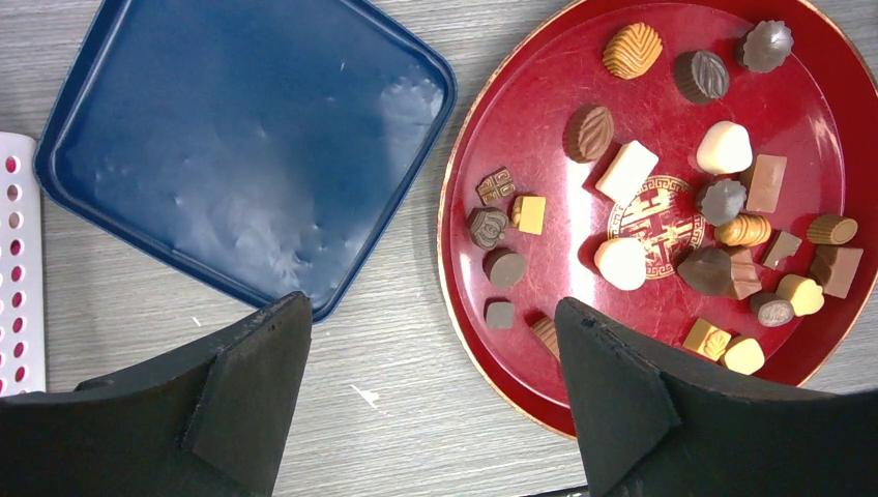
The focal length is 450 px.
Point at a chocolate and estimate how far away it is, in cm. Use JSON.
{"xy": [627, 171], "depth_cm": 27.4}
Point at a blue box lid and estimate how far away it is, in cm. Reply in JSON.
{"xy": [238, 155], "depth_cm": 26.5}
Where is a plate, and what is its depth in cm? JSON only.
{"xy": [518, 72], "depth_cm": 27.1}
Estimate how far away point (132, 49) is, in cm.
24.8
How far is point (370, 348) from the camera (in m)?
0.300
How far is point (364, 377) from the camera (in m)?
0.303
